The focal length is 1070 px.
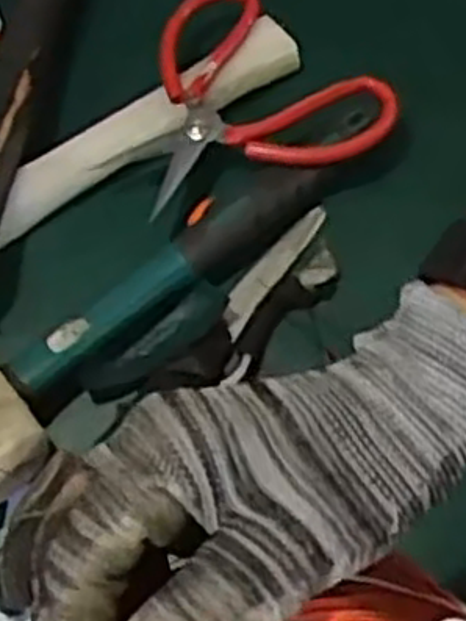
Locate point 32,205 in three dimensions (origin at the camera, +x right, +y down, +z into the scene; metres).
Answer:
(-0.104, -0.054, 0.551)

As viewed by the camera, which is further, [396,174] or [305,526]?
[396,174]

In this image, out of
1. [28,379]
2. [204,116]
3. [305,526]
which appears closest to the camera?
[305,526]

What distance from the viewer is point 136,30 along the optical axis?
0.653 meters

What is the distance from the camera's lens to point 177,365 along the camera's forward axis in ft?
1.670

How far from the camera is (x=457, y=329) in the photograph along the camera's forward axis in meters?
0.299

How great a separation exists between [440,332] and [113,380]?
24.0 centimetres

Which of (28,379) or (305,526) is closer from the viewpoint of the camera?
(305,526)

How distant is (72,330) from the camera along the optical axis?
501 millimetres

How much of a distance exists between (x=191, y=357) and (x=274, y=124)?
0.432 feet

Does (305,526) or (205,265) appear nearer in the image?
(305,526)

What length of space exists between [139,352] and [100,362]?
0.064 feet

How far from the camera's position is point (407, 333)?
311 millimetres

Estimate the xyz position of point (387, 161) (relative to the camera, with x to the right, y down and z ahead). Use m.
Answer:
(0.081, -0.078, 0.566)

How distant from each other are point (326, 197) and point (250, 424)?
0.916ft

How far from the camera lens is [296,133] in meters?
0.560

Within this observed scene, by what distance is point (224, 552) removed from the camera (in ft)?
0.936

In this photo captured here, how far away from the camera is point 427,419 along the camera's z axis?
0.298m

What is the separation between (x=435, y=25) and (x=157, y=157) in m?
0.229

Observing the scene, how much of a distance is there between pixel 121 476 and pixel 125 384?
0.221 m

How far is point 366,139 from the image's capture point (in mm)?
544

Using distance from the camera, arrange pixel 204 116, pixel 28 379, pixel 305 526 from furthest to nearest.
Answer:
pixel 204 116
pixel 28 379
pixel 305 526

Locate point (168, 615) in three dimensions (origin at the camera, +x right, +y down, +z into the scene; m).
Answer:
(-0.017, 0.075, 0.280)
